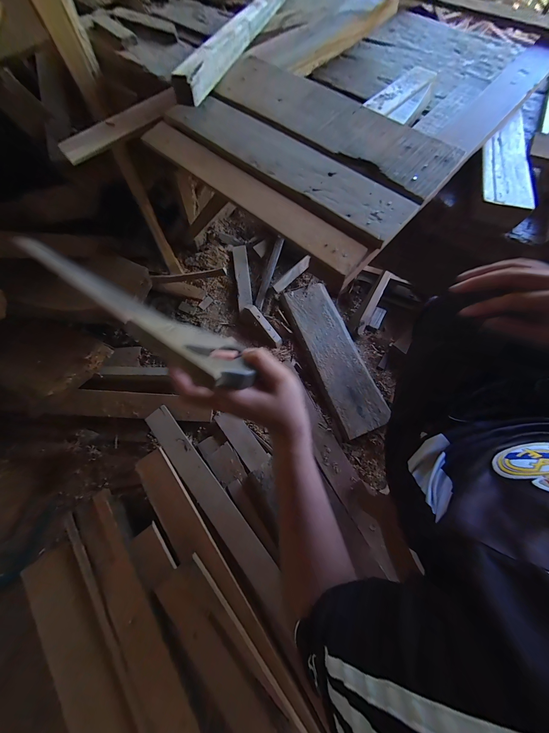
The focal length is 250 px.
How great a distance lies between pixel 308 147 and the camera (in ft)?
1.339

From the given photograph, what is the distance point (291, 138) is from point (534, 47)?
494mm

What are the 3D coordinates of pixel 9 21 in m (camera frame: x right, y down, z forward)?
(-0.751, -0.976, 0.699)

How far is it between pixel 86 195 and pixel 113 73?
0.407m

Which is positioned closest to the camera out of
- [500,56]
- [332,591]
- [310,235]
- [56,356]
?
[332,591]

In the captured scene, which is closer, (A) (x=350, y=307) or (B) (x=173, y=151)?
(B) (x=173, y=151)

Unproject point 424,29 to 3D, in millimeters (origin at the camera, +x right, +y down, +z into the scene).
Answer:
(390, -872, 640)

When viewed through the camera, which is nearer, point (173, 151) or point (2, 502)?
point (173, 151)

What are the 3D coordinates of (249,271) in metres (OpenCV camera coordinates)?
(-0.120, -0.454, 1.184)

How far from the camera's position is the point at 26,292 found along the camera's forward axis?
0.862m

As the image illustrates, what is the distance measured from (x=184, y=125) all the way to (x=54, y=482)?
1177 millimetres

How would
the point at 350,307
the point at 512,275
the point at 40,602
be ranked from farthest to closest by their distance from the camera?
the point at 350,307, the point at 40,602, the point at 512,275

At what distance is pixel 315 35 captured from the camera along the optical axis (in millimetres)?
545

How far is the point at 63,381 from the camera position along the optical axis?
80.4 cm

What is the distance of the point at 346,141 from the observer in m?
0.408

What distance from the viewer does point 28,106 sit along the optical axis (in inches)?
30.39

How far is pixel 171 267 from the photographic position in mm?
1119

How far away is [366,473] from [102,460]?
0.989 metres

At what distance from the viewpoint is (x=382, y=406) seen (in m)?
0.971

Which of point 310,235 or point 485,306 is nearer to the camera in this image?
point 485,306

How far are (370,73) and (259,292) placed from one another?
28.87 inches

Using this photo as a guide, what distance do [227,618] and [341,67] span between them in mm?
1448

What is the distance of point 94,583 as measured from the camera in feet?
2.170
